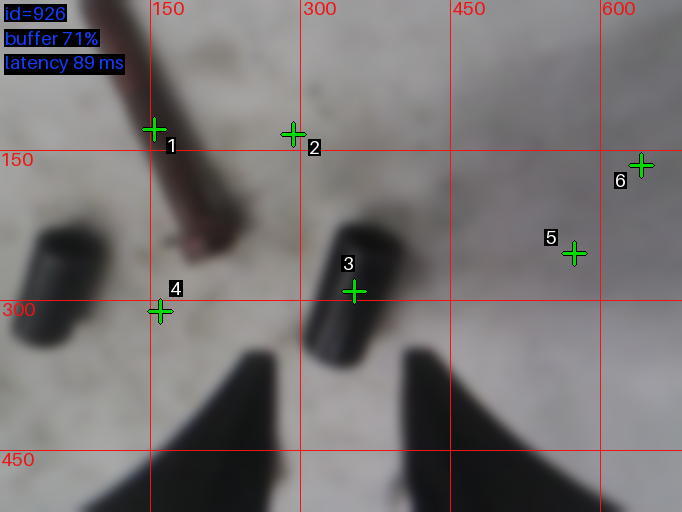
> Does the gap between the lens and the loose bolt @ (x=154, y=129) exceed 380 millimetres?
No.
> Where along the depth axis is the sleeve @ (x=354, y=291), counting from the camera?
Around 150 millimetres.
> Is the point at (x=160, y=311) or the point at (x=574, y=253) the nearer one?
The point at (x=574, y=253).
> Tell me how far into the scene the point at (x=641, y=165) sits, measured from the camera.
Around 135 millimetres.
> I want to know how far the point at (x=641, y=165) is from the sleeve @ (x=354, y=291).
Around 71 millimetres.
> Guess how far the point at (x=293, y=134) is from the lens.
Around 156 millimetres.
